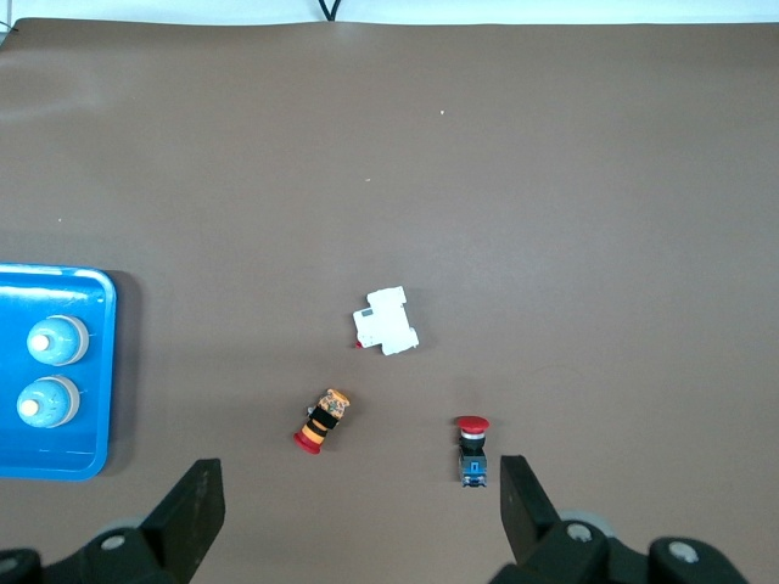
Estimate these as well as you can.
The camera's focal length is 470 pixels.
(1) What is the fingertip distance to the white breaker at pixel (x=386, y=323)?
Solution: Estimated at 40.1 centimeters.
